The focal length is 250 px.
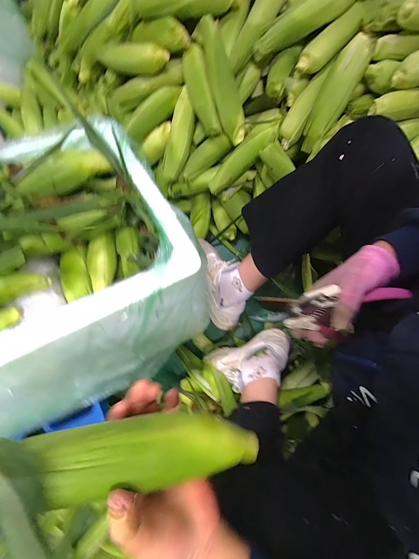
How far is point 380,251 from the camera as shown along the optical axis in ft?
1.072

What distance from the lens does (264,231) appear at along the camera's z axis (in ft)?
2.227

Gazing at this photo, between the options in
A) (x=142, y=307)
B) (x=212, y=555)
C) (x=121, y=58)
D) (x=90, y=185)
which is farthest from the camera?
(x=121, y=58)

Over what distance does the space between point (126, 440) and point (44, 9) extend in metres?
1.195

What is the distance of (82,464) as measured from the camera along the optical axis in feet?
0.579

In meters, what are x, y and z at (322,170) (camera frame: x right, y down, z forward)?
(0.235, -0.226, 0.509)

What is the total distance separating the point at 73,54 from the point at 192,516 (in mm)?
1096

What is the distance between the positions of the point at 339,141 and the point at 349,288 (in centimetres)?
30.0

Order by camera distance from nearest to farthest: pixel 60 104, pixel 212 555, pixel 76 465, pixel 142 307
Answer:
pixel 76 465
pixel 212 555
pixel 142 307
pixel 60 104

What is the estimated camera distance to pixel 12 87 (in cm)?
76.1

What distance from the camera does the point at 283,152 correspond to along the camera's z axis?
0.563 metres

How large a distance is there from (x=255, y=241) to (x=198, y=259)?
0.383 metres

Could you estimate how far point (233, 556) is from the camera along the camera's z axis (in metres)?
0.222

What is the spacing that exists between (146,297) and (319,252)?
0.538 metres

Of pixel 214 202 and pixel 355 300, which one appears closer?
pixel 355 300

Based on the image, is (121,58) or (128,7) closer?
(128,7)

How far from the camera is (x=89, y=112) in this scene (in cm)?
82.5

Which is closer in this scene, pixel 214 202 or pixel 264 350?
pixel 264 350

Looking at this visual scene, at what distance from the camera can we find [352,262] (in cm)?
33.9

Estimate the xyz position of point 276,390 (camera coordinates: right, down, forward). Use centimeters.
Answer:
(14.5, 24.1, 53.2)

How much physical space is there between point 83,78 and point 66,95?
0.146 m

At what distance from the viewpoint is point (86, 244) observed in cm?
50.8

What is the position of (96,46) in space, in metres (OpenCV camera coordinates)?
(-0.295, -0.606, 0.638)
